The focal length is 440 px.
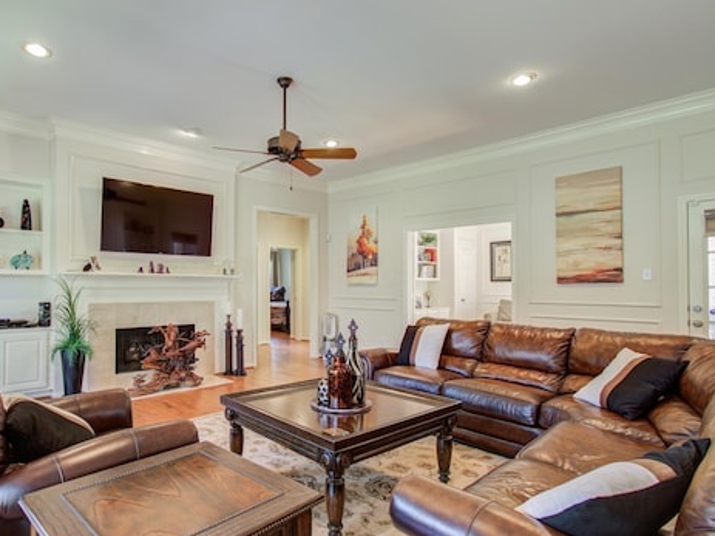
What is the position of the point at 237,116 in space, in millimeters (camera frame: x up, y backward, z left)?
(1495, -4291, 1211)

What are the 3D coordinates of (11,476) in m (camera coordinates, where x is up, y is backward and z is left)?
(-0.69, -1.31, 1.15)

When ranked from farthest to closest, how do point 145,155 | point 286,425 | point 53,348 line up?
1. point 145,155
2. point 53,348
3. point 286,425

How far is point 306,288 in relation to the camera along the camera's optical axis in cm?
954

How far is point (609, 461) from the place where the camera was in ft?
7.00

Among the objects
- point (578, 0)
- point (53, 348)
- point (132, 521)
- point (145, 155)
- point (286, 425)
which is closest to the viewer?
point (132, 521)

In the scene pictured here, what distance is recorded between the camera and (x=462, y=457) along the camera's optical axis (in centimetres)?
320

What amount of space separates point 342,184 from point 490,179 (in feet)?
7.97

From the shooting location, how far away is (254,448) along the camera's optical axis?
3.18 metres

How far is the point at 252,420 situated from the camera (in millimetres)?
2559

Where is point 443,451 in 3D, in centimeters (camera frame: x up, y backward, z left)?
(-112, -273, -51)

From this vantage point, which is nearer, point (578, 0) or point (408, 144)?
point (578, 0)

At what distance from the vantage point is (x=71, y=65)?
10.4 ft

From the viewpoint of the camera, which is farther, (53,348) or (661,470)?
(53,348)

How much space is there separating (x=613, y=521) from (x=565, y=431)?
141 cm

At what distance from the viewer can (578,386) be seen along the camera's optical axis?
338cm

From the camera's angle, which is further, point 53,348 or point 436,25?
point 53,348

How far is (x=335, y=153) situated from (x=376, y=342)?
355 cm

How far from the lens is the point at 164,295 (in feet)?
17.1

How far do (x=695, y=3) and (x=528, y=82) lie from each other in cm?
111

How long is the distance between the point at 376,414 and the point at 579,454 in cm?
100

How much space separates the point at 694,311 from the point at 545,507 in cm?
393

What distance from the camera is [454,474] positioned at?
2898 millimetres
